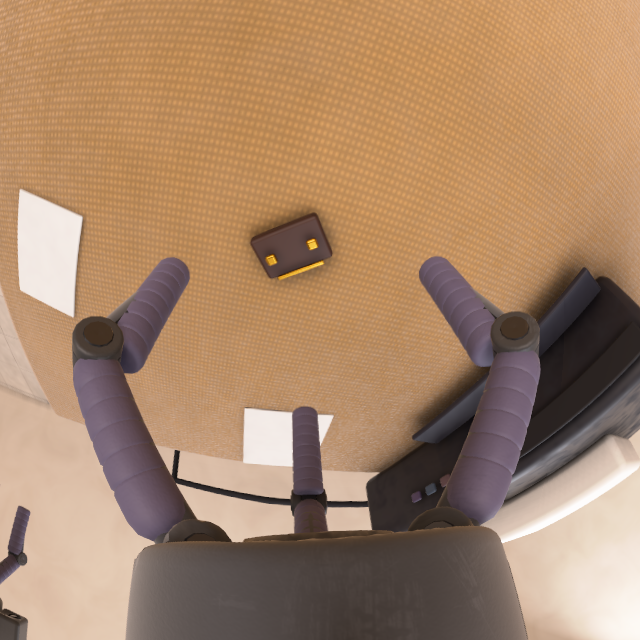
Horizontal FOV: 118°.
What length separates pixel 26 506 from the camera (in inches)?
41.32

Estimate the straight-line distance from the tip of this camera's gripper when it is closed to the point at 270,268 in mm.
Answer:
112

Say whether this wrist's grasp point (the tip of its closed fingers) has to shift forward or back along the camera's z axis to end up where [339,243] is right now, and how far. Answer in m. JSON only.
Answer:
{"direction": "forward", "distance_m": 0.102}

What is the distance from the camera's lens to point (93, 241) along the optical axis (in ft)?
0.685

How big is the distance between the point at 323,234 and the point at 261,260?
0.050 m

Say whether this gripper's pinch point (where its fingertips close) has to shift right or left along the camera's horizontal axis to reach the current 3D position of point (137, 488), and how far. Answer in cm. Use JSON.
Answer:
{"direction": "left", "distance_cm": 2.8}

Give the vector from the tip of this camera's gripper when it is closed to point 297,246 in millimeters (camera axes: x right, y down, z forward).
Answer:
(-10, -57, 90)

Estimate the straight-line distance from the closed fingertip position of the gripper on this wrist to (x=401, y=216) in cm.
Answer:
13.9

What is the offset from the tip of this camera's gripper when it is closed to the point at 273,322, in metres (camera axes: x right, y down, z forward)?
(-0.035, -0.002, 0.147)

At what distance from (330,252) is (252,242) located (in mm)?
57

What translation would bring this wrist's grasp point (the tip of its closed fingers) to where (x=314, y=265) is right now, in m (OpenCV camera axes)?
(0.002, -0.044, 0.096)

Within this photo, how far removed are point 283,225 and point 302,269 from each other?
3.5 centimetres

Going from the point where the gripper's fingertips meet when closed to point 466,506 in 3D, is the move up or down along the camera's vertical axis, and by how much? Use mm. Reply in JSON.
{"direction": "down", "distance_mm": 33}

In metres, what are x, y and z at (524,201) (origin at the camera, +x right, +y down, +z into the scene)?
(0.173, -0.100, 0.210)

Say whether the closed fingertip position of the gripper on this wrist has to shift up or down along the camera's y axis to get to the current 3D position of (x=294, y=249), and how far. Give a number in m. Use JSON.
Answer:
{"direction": "up", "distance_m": 0.055}

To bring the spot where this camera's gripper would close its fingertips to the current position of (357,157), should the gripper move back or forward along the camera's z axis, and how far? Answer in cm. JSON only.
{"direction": "forward", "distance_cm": 6.0}

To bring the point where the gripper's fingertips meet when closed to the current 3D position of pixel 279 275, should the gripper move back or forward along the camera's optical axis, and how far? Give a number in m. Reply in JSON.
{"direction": "forward", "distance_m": 0.102}

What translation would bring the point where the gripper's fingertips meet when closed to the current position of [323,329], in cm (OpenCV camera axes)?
(1.0, 0.5, 15.5)

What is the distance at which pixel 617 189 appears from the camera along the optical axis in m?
0.193

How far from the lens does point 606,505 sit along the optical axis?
3.701ft
